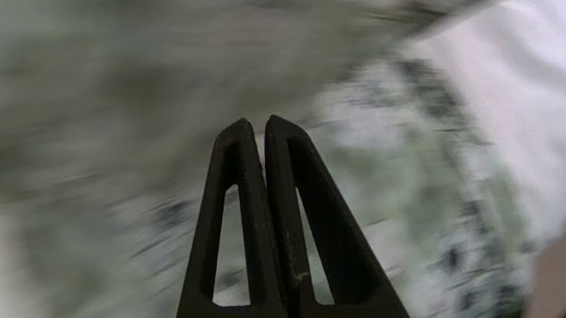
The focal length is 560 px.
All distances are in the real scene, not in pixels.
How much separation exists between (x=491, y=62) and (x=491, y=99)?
36 millimetres

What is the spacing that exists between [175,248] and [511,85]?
0.34 m

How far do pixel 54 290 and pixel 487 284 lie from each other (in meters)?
0.34

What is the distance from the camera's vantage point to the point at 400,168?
47.4 centimetres

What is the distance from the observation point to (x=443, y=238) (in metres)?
0.47

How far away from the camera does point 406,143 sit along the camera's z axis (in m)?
0.48

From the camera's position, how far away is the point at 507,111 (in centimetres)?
52.1

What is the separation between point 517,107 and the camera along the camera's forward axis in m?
0.53

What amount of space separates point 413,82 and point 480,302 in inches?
7.52

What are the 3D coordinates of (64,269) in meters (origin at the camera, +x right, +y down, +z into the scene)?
(-0.156, 0.079, 0.377)

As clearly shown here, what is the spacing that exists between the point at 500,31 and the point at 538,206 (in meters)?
0.16

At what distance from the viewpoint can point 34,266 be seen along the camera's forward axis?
372 mm

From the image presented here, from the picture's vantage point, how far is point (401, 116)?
483mm

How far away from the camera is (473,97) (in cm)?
51.3

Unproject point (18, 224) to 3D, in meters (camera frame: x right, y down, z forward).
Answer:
(-0.190, 0.047, 0.375)

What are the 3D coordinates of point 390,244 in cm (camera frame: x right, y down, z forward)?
(8.4, 6.8, 45.7)

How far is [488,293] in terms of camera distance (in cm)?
48.1
